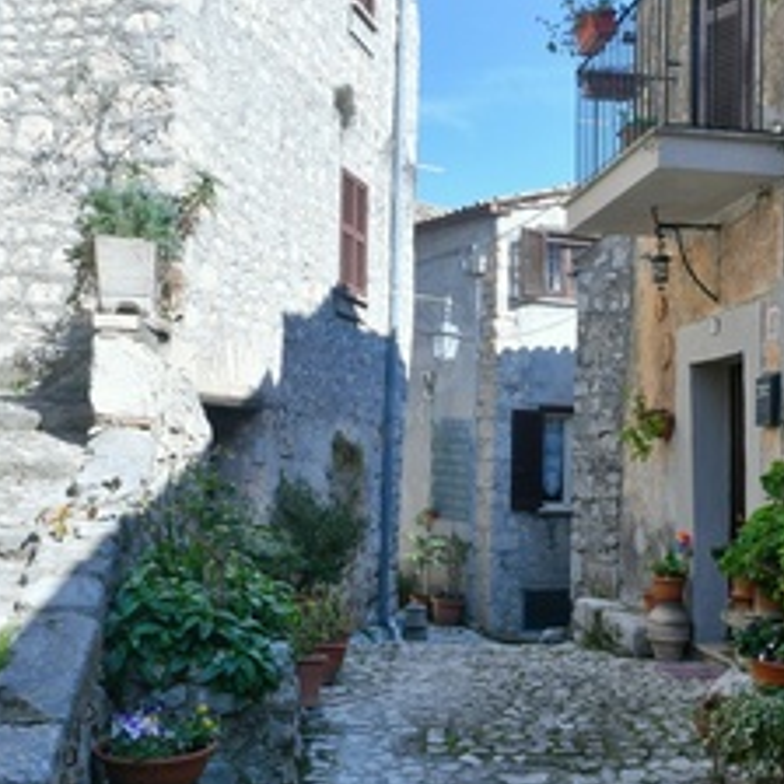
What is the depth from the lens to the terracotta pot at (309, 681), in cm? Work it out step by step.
Edges: (313, 653), (305, 708)
True size parallel to the image plane: about 29.9 cm
Size in pixels = sqrt((313 - 305)^2 + (708 - 653)^2) = 56 px
Focal length: about 1180 px
Depth = focal length * true size / size in pixels = 1180 * 29.9 / 56 = 630.0 cm
